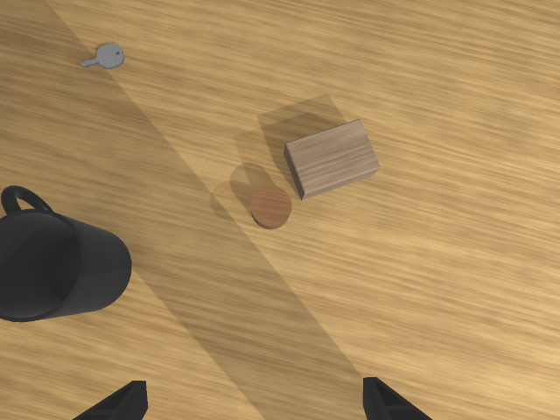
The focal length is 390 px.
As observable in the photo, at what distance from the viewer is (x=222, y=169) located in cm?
38.7

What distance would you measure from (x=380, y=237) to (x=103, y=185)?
27.3 cm

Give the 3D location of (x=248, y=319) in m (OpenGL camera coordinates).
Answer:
(-0.029, -0.102, -0.361)

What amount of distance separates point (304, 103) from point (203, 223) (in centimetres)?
16.0

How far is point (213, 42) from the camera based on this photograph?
16.22 inches

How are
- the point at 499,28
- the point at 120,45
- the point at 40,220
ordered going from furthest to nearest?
the point at 499,28, the point at 120,45, the point at 40,220

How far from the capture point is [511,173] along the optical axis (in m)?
0.401

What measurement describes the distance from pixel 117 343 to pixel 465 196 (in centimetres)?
36.2

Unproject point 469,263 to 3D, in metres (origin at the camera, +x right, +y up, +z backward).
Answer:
(0.185, -0.053, -0.381)

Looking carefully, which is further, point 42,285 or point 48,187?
point 48,187

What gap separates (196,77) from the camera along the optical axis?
40.4 cm

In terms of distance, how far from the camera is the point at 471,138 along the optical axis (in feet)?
1.332

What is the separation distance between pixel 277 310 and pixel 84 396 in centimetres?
18.5

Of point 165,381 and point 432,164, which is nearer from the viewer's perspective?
point 165,381

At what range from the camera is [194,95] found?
400 millimetres

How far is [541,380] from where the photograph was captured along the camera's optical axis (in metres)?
0.364

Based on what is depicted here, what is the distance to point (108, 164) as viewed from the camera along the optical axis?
0.382 m
